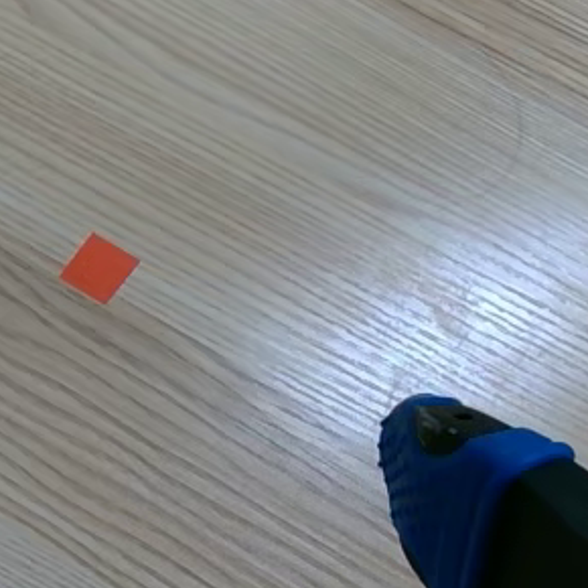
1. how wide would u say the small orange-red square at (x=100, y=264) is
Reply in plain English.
I'd say 1.8 cm.
